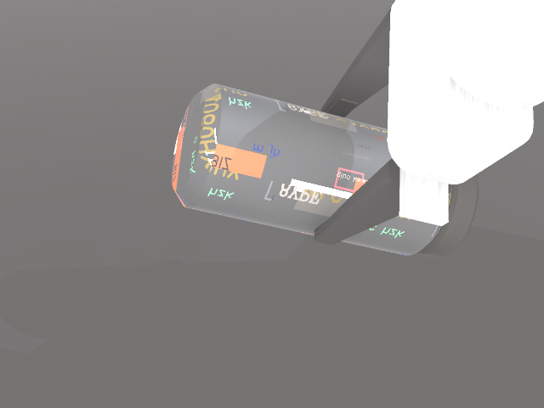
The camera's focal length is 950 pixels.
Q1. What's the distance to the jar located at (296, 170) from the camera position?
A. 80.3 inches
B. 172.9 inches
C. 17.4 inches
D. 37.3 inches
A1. C. 17.4 inches

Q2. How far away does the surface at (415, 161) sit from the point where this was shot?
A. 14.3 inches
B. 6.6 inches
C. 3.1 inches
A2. A. 14.3 inches

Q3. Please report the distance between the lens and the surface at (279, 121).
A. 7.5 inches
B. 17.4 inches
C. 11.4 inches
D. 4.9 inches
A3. B. 17.4 inches

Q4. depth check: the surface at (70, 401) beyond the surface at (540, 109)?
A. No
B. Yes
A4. A. No

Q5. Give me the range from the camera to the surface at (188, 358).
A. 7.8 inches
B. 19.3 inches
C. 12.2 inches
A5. B. 19.3 inches

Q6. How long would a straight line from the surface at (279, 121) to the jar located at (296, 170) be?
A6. 1.0 inches.

